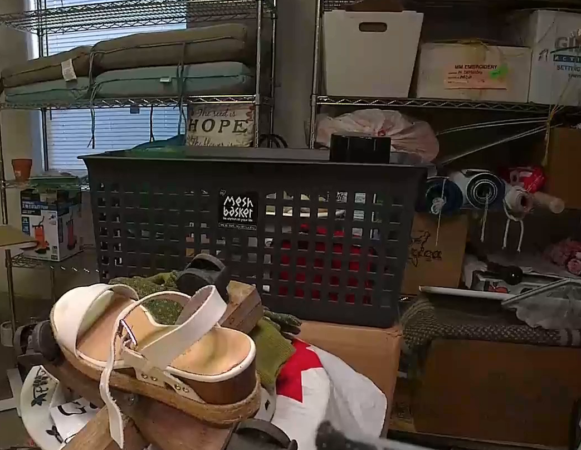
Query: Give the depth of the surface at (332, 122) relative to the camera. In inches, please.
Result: About 84.5 inches from the camera.
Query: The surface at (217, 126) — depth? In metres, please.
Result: It's about 2.267 metres away.
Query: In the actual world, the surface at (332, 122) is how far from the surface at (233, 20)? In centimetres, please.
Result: My estimate is 56.4 centimetres.
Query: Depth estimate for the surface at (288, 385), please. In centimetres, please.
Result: The depth is 60.6 centimetres.
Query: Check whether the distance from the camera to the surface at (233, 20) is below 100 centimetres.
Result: no
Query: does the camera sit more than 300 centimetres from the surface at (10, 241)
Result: no
